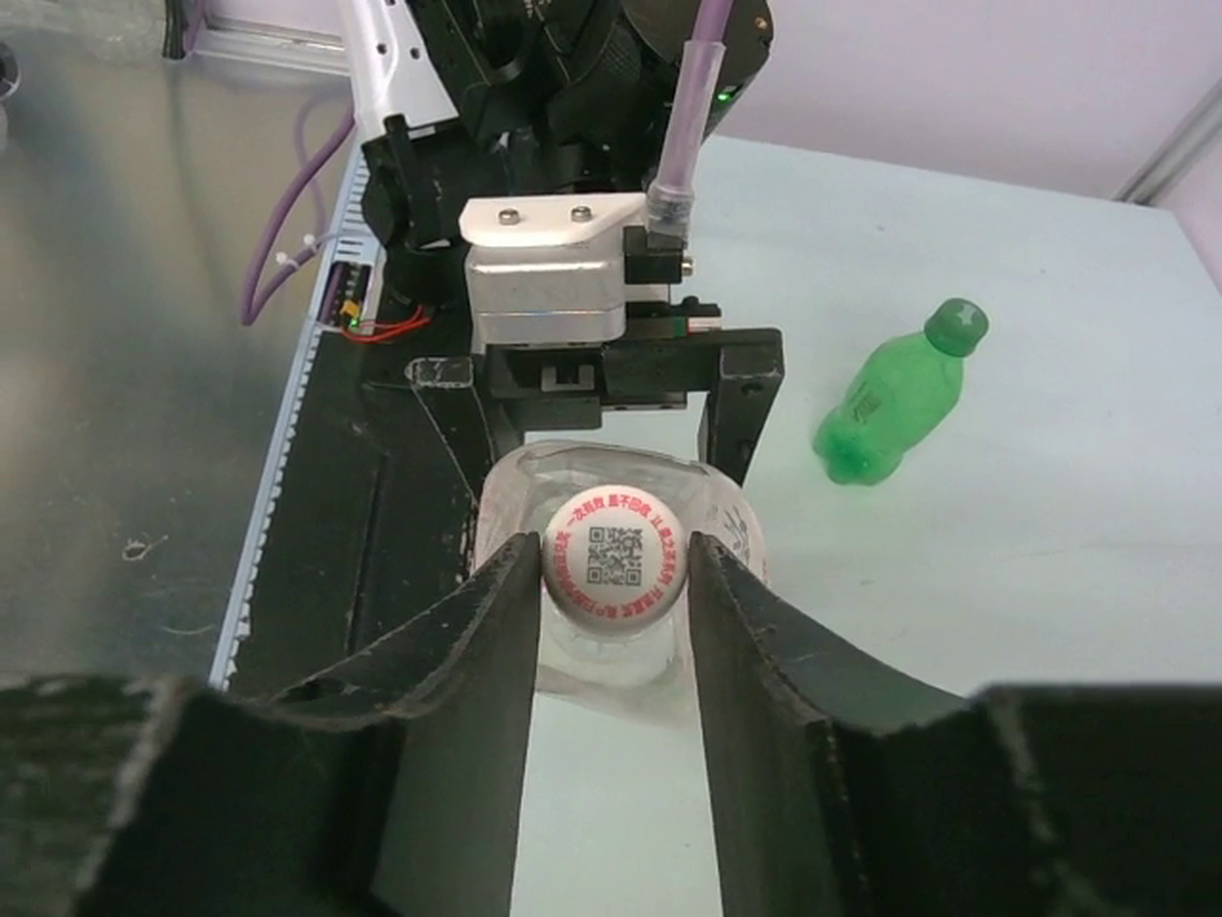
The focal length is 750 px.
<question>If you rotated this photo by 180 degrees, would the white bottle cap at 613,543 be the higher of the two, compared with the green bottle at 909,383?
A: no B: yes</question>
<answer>B</answer>
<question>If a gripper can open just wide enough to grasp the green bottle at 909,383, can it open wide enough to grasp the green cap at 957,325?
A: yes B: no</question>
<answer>A</answer>
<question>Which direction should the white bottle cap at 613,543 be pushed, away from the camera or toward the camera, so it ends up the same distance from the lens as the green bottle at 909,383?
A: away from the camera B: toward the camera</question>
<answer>A</answer>
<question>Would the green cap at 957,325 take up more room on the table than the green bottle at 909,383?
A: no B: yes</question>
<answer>A</answer>
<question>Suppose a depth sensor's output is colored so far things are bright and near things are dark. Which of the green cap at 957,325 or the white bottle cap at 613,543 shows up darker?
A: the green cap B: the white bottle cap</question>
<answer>B</answer>
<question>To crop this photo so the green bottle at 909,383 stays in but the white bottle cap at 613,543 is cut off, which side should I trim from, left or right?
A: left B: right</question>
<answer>A</answer>
